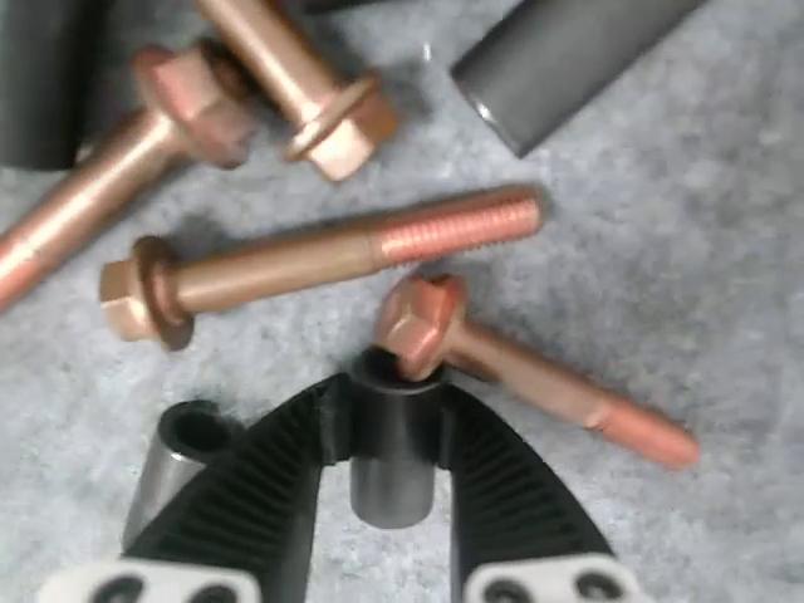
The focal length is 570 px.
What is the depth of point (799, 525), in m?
0.139
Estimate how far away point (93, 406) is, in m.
0.134
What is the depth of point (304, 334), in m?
0.128
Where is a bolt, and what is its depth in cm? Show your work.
Position in the image: (152, 294)
Opposite edges: (100, 301), (456, 252)
Apparent span = sqrt((456 - 100)^2 + (301 - 252)^2) = 359 px
True span ≈ 6.9 cm
Depth = focal length * true span / apparent span = 570 * 6.9 / 359 = 11.0 cm
